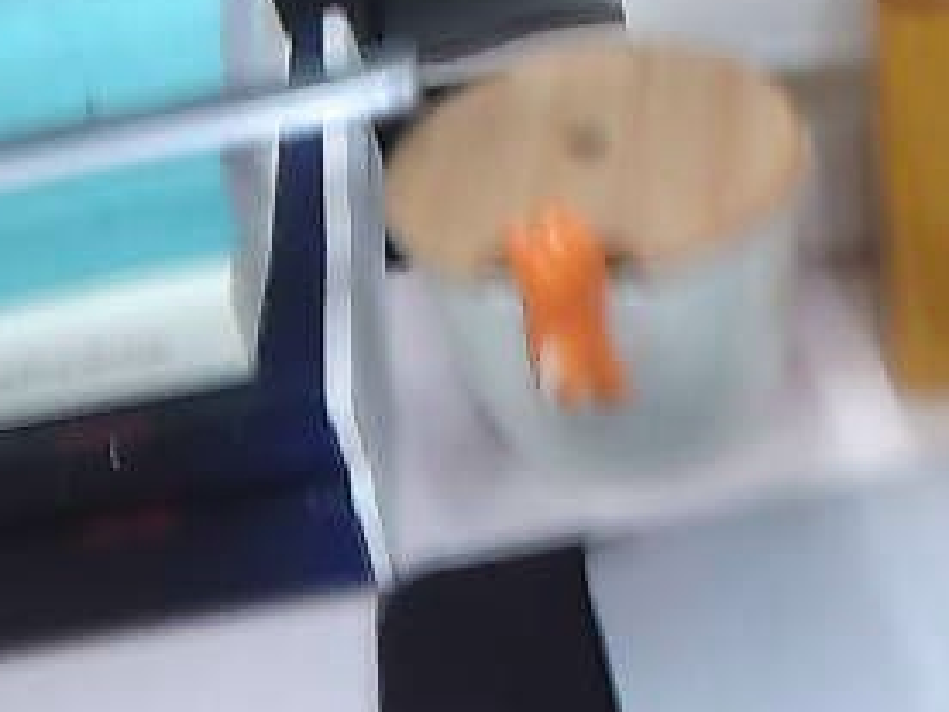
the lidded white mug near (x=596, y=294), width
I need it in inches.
~3.6 inches.
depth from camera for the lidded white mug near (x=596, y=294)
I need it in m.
~0.334 meters.
